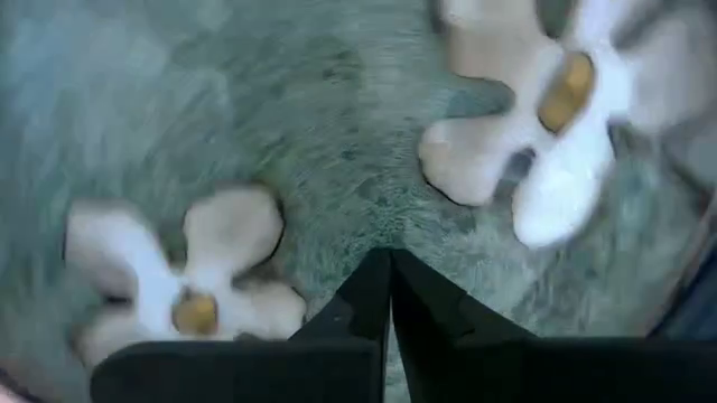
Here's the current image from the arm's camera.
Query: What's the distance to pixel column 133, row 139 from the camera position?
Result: 86 millimetres.
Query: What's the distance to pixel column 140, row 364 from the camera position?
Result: 34 millimetres.
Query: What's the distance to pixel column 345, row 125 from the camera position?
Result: 93 millimetres.
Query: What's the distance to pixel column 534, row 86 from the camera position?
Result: 97 millimetres.
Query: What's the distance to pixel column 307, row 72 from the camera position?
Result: 89 millimetres.
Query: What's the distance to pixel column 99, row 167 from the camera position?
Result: 86 millimetres.
